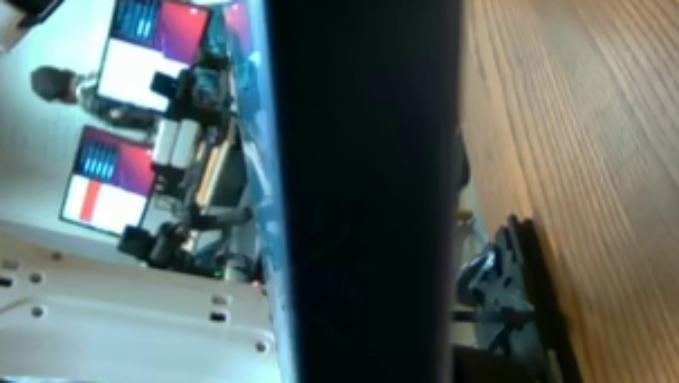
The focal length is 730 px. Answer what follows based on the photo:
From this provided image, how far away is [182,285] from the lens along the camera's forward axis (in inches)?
15.36

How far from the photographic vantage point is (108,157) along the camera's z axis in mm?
3811

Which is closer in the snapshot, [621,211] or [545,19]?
[621,211]

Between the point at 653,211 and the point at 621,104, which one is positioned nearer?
the point at 653,211

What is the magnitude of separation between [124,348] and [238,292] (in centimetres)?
6.6

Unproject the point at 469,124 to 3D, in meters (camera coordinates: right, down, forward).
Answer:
(0.132, -0.068, 0.732)

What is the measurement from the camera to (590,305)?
0.473 m

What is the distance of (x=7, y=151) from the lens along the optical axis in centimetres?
410.6

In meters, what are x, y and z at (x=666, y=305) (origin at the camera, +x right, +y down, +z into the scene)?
(0.186, 0.065, 0.409)

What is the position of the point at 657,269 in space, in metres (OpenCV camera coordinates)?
(0.187, 0.046, 0.422)

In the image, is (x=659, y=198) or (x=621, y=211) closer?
(x=659, y=198)

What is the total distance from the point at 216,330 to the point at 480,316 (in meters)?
0.240

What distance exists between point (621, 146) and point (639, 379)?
0.156 meters

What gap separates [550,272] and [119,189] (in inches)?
139.78

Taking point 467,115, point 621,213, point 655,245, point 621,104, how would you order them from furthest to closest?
point 467,115
point 621,104
point 621,213
point 655,245

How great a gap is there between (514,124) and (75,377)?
42.4 centimetres

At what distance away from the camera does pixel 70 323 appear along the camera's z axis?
36.0 centimetres

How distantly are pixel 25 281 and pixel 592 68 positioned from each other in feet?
1.368

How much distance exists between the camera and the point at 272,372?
1.272ft

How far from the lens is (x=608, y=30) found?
53.9 centimetres

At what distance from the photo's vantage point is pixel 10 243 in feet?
1.220

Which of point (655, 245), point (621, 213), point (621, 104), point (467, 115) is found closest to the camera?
point (655, 245)

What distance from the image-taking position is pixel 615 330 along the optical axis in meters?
0.445
